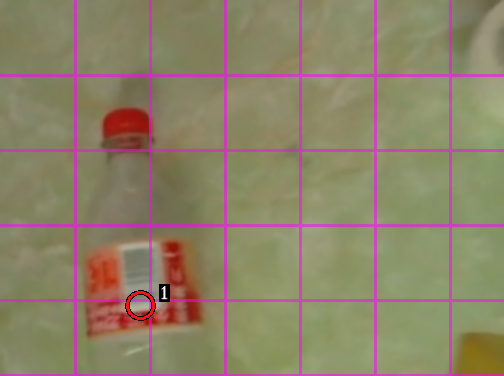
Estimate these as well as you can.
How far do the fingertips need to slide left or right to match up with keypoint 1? 29 mm to the left
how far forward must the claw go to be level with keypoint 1 153 mm
